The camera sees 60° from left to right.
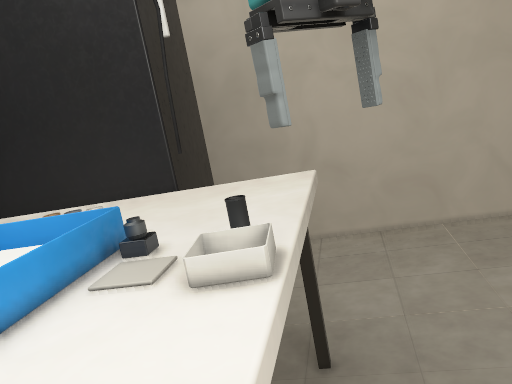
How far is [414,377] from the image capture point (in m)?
1.49

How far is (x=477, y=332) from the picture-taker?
1.67 metres

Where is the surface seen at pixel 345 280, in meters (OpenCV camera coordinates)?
(0.474, 0.469, 2.355)

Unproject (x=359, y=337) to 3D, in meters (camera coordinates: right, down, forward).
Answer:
(0.417, 0.586, 1.789)

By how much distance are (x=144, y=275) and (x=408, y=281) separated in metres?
1.76

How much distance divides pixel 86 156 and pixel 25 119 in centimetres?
30.3

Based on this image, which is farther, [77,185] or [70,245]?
[77,185]

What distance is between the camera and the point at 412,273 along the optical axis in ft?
7.50

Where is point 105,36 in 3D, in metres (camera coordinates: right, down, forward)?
(-0.580, -0.600, 1.714)

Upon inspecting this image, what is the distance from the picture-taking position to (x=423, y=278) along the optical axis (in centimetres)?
220.4

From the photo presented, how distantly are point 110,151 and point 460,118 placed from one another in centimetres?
214.6

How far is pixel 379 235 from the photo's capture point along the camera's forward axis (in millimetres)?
2960

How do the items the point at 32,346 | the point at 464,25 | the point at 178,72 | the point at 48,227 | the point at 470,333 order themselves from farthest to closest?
the point at 464,25, the point at 178,72, the point at 470,333, the point at 48,227, the point at 32,346

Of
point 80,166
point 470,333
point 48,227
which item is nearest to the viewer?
point 48,227

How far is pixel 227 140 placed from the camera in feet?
10.18

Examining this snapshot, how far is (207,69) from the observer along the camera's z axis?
3021 mm

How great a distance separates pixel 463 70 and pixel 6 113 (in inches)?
99.18

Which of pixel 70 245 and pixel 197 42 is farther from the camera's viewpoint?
pixel 197 42

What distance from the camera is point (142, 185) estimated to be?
181.9 centimetres

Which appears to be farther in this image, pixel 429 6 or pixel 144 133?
pixel 429 6

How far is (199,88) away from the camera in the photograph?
10.035 feet

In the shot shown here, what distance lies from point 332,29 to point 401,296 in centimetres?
170.8

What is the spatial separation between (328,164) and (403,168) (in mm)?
489
